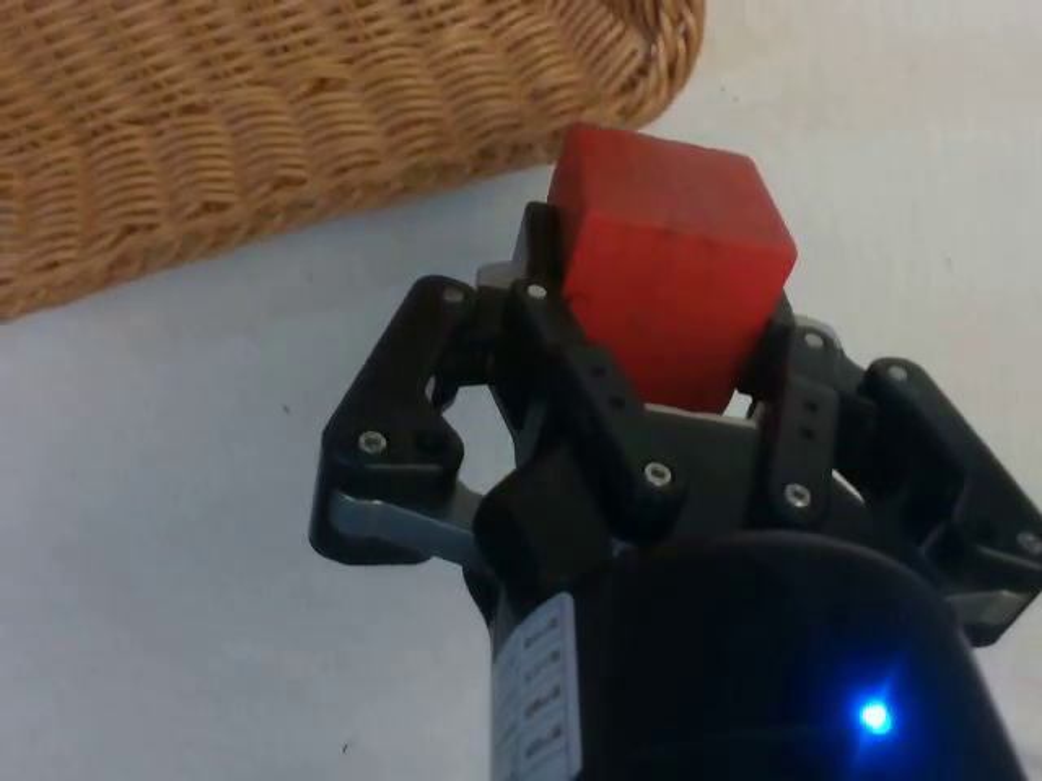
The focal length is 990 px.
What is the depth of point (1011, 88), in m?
0.39
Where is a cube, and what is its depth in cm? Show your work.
Location: (671, 283)
Endpoints: (567, 252), (781, 296)
Apparent size = sqrt((781 - 567)**2 + (296 - 252)**2) = 218 px
Real size ~ 4.4 cm
Distance = focal length * real size / apparent size = 990 * 4.4 / 218 = 20.0 cm
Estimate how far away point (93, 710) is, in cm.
54.2
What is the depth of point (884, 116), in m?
0.39
